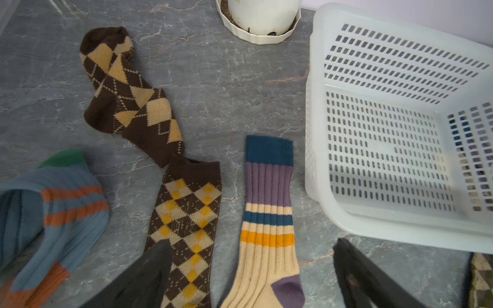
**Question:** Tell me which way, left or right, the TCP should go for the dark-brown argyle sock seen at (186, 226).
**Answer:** left

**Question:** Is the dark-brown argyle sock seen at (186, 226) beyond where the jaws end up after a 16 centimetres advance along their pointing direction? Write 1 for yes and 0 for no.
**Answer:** 0

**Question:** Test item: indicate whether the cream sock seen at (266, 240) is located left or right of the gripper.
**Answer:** right

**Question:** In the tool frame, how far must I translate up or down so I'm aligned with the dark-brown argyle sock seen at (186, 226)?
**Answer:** 8.4 centimetres down

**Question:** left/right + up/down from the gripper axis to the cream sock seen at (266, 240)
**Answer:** 2.3 centimetres right, 10.8 centimetres down

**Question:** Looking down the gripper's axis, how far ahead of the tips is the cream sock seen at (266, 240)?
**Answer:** 8.8 centimetres

